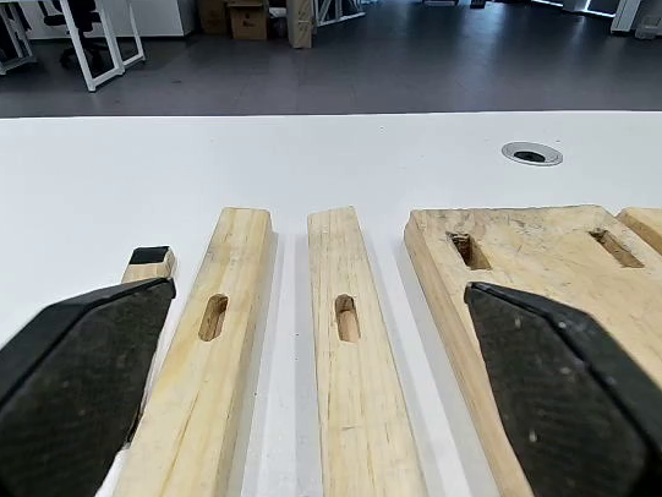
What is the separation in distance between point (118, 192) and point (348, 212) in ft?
0.696

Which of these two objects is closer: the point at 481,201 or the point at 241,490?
the point at 241,490

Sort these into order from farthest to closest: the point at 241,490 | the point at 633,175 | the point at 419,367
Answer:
the point at 633,175 > the point at 419,367 > the point at 241,490

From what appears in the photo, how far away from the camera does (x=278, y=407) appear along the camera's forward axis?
165 mm

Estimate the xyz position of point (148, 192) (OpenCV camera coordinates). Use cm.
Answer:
(-16.1, -4.9, 33.1)

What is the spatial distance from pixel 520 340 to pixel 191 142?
1.373 feet

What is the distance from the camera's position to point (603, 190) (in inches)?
13.50

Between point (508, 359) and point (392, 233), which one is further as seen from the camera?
point (392, 233)

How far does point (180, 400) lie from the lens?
140 millimetres

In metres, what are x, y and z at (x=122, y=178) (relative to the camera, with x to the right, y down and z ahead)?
(-0.195, -0.065, 0.352)

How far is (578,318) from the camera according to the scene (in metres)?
0.065

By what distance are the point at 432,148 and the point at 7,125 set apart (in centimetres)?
50.5

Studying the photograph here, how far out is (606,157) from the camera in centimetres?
39.8

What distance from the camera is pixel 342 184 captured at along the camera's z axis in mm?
347

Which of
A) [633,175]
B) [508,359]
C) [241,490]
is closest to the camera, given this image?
[508,359]

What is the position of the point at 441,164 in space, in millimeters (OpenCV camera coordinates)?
(111, -84, 382)

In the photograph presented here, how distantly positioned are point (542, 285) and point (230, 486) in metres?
0.179

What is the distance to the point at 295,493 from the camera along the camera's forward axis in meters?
0.140

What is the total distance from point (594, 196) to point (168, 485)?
379 mm

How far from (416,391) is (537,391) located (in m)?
0.121

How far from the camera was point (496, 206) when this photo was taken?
32.0 centimetres

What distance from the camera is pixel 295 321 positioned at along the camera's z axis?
0.212 metres

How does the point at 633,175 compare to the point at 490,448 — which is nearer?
the point at 490,448
